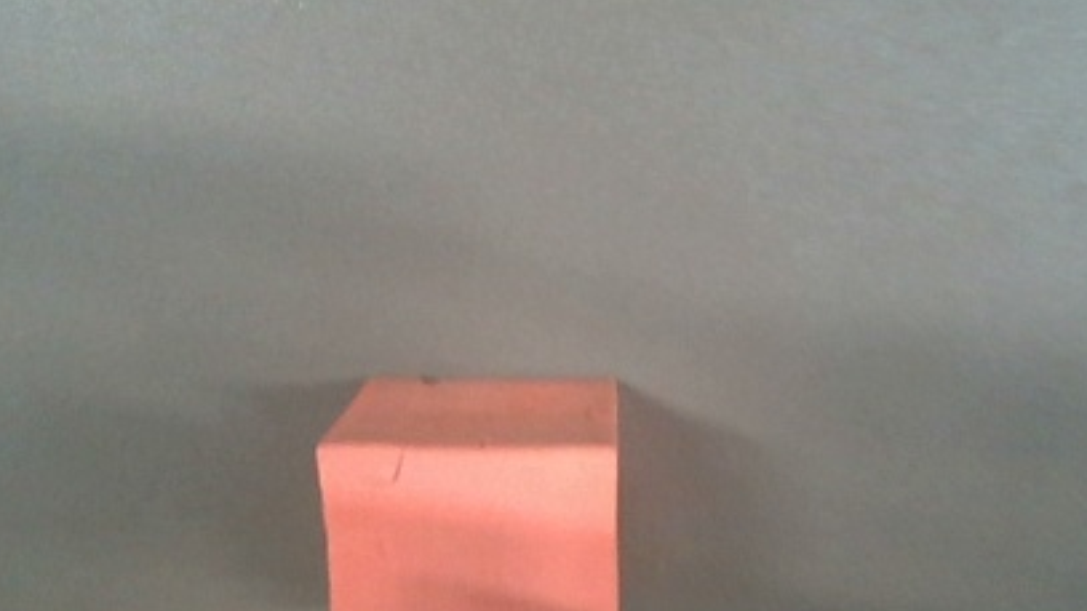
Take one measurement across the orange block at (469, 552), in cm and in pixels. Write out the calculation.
Actual size ≈ 5.7 cm
Edges: (329, 556), (615, 549)
Size in the image = √((615 - 329)² + (556 - 549)²) = 286 px
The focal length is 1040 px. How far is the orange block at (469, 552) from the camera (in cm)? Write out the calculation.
Depth = focal length × actual size / size in the image = 1040 × 5.7 / 286 = 20.7 cm
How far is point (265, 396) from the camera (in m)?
0.262
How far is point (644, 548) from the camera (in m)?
0.262
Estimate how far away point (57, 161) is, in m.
0.255
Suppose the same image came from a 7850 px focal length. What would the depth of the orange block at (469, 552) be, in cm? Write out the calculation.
Depth = focal length × actual size / size in the image = 7850 × 5.7 / 286 = 156.5 cm
